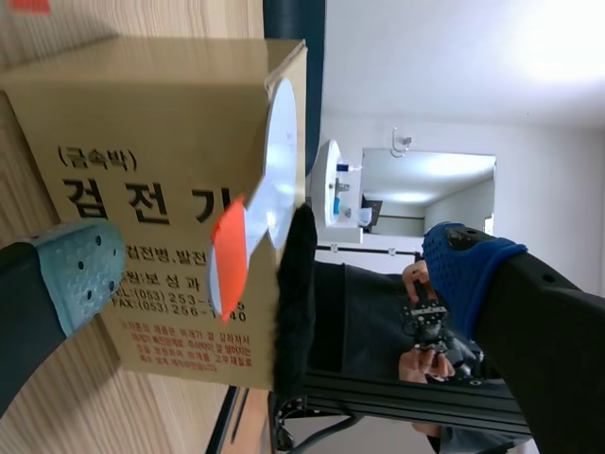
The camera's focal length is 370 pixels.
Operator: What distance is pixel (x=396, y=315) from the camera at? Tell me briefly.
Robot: Roughly 100.9 cm.
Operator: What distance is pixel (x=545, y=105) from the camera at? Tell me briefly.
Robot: Roughly 218.0 cm.
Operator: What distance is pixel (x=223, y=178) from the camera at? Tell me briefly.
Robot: Roughly 14.0 cm.
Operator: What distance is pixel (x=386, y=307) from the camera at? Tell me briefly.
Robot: Roughly 101.8 cm.
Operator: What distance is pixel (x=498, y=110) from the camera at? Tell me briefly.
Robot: Roughly 230.5 cm.
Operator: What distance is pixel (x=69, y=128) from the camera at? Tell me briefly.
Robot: Roughly 13.8 cm.
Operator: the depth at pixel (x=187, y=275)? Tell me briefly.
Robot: Approximately 17.2 cm.
